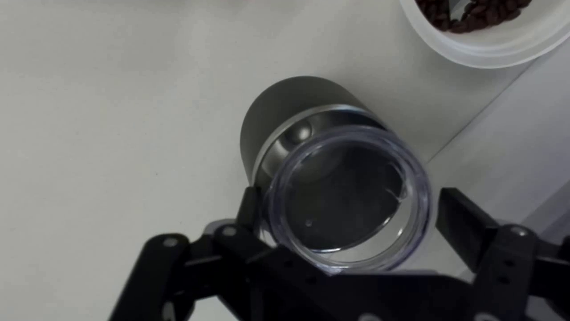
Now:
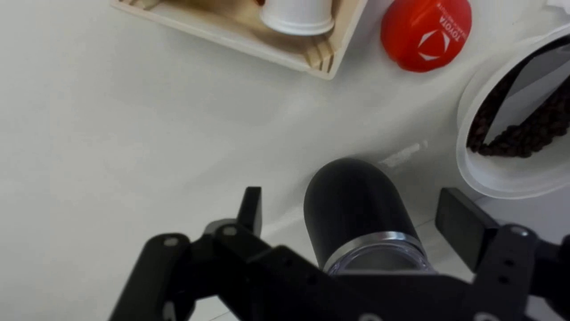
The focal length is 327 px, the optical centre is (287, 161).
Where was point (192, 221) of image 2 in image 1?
[137, 224]
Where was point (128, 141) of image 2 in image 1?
[22, 128]
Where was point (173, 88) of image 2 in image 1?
[49, 44]
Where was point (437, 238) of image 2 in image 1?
[454, 176]
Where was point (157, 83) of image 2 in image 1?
[29, 41]
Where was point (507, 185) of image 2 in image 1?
[500, 50]
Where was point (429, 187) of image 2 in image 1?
[413, 105]
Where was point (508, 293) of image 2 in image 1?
on the gripper
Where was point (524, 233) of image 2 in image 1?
on the gripper
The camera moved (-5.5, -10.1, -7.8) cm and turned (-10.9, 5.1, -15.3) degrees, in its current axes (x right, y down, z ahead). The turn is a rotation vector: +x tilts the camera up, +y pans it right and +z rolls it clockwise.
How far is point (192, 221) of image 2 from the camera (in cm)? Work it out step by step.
Same point in image 1: (137, 224)
Lens distortion: small
Corrected for the turn = (137, 224) rotated by (10.9, -5.1, 15.3) degrees = (98, 116)
Shift in y = 116 − 221 = -105 px
Pixels from centre = 116 − 161 = -45 px
Depth = (focal length × move down − pixels from centre × move ahead) ÷ shift = (327 × (-10.1) − (-45) × (-7.8)) ÷ (-105) = (-3302.7 − 351) ÷ (-105) = -3653.7 ÷ (-105) = 34.8 cm
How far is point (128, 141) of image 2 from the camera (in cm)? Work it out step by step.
Same point in image 1: (22, 128)
Lens distortion: small
Corrected for the turn = (22, 128) rotated by (10.9, -5.1, 15.3) degrees = (-19, -27)
Shift in y = -27 − 141 = -168 px
Pixels from centre = -27 − 161 = -188 px
Depth = (focal length × move down − pixels from centre × move ahead) ÷ shift = (327 × (-10.1) − (-188) × (-7.8)) ÷ (-168) = (-3302.7 − 1466.4) ÷ (-168) = -4769.1 ÷ (-168) = 28.4 cm
